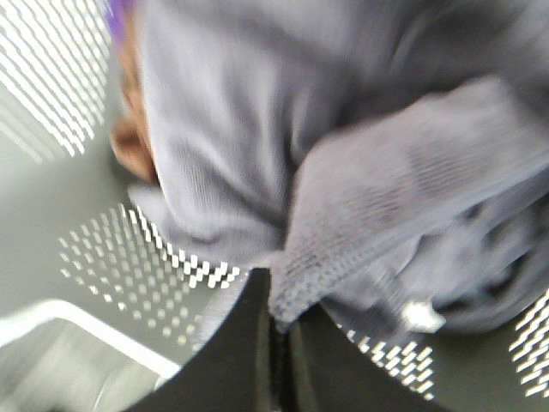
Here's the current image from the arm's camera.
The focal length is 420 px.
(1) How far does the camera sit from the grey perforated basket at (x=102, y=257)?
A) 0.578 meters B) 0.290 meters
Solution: B) 0.290 meters
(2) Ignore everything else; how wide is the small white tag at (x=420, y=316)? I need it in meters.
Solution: 0.030 meters
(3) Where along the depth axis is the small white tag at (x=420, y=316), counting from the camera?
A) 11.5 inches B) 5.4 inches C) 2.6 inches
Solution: A) 11.5 inches
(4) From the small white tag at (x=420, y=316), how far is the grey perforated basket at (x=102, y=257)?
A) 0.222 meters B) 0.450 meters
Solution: A) 0.222 meters
